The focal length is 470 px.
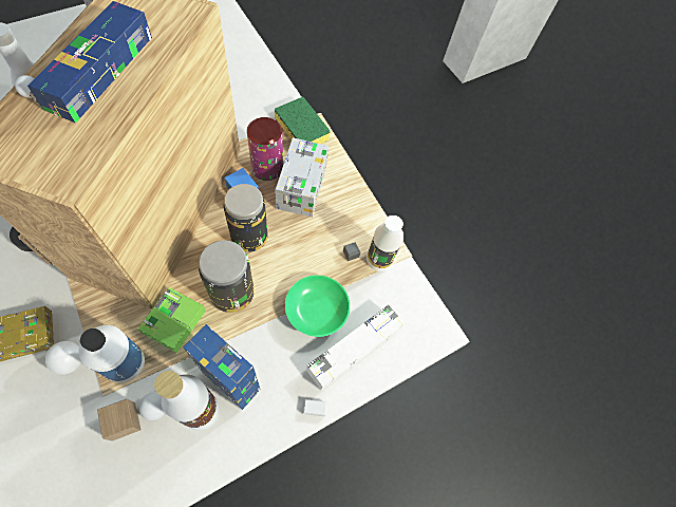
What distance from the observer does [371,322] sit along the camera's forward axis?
0.809 metres

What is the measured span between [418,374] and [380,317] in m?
0.929

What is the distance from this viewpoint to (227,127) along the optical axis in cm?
87.4

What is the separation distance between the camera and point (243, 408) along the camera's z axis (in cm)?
75.8

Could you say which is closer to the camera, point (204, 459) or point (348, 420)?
point (204, 459)

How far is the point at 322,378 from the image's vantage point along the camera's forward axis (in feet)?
2.491

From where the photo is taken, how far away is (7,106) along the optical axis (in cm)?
57.2

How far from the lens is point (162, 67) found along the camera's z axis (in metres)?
0.623

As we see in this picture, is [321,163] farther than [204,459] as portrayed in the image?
Yes

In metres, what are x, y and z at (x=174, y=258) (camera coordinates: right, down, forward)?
(-0.294, 0.009, 0.836)

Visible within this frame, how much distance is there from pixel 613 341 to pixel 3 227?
76.35 inches

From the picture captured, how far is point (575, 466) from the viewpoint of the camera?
1.575 meters

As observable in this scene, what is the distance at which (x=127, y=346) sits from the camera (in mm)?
695

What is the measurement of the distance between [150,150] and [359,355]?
45.2 cm

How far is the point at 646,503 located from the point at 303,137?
1609 mm

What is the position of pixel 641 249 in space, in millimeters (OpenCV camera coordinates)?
(1266, -15, 1982)
